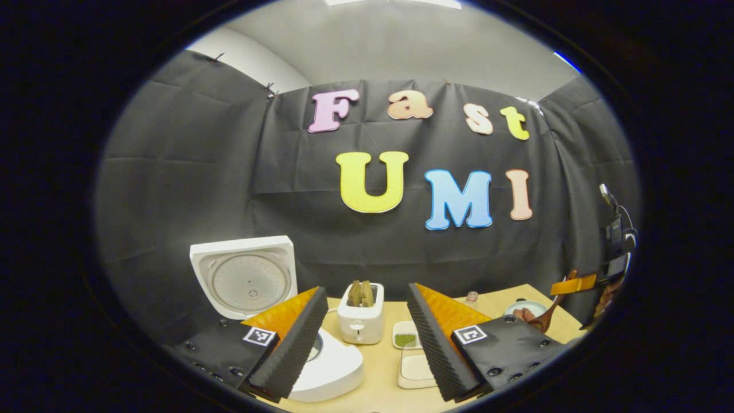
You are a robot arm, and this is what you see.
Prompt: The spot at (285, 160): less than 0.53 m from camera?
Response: Nope.

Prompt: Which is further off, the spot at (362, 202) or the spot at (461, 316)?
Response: The spot at (362, 202).

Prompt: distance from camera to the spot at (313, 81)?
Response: ~2.02 m.

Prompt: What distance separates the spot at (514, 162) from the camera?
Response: ~0.77 m.

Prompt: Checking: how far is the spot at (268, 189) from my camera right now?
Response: ~0.93 m.

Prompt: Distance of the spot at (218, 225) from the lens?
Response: ~0.69 m.

